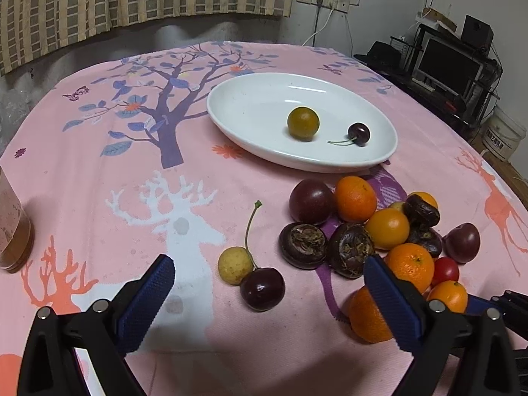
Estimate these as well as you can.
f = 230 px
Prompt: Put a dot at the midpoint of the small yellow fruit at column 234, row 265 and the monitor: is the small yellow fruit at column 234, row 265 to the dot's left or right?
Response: left

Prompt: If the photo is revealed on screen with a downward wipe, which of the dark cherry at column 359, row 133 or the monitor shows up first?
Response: the monitor

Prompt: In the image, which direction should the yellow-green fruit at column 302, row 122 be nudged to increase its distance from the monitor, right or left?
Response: left

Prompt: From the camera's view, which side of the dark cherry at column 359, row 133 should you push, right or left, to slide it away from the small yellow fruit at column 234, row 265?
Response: left

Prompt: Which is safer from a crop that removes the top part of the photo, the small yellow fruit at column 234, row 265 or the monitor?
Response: the small yellow fruit

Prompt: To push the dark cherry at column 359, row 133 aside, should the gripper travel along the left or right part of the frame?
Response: right

